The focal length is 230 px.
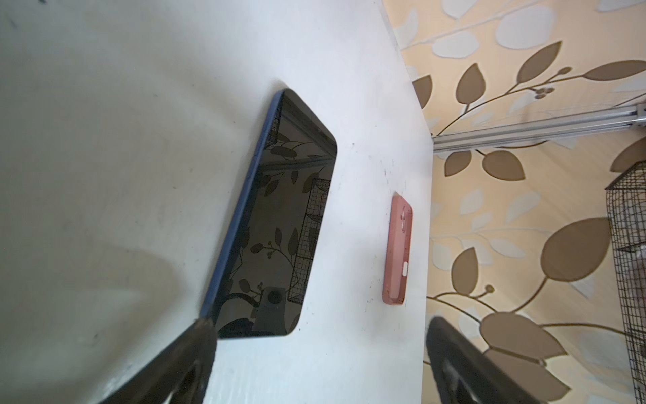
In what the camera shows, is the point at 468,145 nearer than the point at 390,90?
No

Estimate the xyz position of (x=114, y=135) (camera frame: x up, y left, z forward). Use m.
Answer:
(0.024, 0.081, 0.087)

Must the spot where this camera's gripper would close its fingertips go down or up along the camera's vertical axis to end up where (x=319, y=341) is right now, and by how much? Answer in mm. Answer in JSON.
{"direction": "down", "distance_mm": 60}

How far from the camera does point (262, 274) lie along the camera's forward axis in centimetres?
13.6

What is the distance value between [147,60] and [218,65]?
3.4cm

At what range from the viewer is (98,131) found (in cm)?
8.3

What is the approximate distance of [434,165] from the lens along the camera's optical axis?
0.676m

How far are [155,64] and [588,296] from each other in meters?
0.720

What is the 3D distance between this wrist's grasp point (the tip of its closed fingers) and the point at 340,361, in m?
0.159

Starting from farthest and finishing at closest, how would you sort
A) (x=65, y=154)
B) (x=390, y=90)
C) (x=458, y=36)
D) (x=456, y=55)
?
1. (x=456, y=55)
2. (x=458, y=36)
3. (x=390, y=90)
4. (x=65, y=154)

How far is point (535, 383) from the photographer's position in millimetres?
445

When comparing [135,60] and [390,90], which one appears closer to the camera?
[135,60]

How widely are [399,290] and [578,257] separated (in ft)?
1.391

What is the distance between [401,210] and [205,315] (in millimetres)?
306

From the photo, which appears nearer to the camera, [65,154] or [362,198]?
[65,154]

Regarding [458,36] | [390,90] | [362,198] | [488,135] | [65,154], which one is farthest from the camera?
[488,135]

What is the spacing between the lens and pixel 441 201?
0.634 meters

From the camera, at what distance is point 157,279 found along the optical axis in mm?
98

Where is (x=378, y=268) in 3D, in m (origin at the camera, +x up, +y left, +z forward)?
(-0.082, -0.074, 0.298)

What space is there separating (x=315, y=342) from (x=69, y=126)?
0.632 feet

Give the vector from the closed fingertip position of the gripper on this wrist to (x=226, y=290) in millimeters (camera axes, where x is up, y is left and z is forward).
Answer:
(8, 49, 23)

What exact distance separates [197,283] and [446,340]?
0.111 m

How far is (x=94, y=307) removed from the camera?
0.270ft

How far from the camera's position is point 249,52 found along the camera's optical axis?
138 millimetres

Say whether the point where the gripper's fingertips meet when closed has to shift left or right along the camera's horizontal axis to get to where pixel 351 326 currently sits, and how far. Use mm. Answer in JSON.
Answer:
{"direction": "right", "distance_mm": 32}

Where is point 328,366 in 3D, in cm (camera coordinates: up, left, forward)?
(-13.8, -0.6, 20.3)

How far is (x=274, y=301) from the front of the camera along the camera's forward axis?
143 mm
